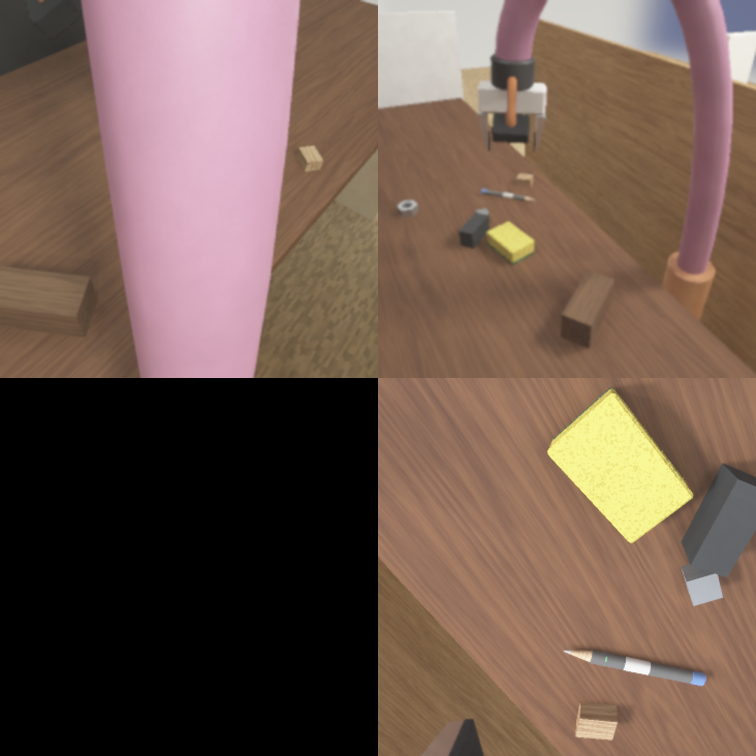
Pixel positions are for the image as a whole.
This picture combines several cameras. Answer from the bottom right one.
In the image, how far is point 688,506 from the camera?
30.8 centimetres

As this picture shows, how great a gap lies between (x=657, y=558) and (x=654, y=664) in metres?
0.115

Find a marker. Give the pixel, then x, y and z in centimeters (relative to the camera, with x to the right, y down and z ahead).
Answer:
(639, 666), at (7.1, 9.6, 38.1)

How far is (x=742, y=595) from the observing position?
0.346 m

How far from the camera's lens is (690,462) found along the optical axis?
0.953 feet

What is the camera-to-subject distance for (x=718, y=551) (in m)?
0.282

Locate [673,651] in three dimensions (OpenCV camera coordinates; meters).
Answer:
(0.105, 0.082, 0.383)

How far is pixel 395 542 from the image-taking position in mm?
343

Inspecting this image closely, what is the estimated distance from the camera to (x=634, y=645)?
1.253ft

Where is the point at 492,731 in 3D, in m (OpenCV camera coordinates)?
(-0.150, 0.342, 0.871)

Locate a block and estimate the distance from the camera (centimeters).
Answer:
(726, 520), 26.9 centimeters

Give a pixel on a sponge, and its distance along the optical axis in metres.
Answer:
(620,467), 0.263 metres

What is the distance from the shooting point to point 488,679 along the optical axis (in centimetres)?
93.5

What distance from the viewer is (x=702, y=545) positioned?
0.281 metres
